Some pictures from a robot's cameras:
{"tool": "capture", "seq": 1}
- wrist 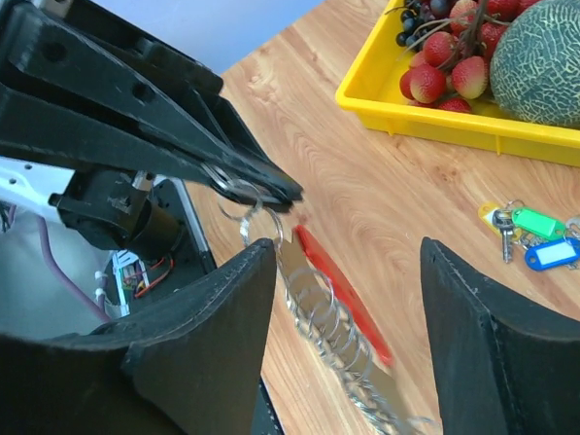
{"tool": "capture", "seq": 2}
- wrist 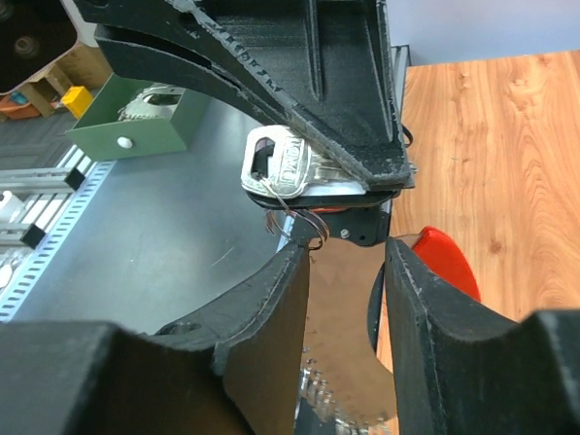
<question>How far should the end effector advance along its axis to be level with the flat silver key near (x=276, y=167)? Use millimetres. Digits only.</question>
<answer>6</answer>
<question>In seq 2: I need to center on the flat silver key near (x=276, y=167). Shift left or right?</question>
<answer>left</answer>
